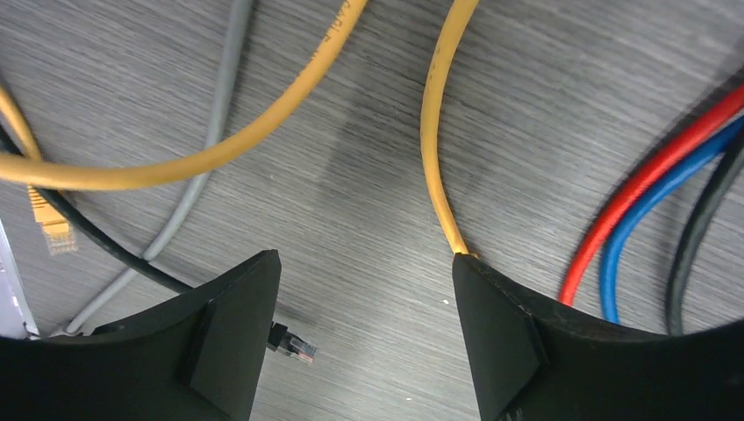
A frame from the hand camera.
the yellow plug at pixel (58, 230) sideways correction (centimetres; positive means right) = -15.8
fingertips to the yellow plug at pixel (58, 230) along approach axis (centimetres) = 3.5
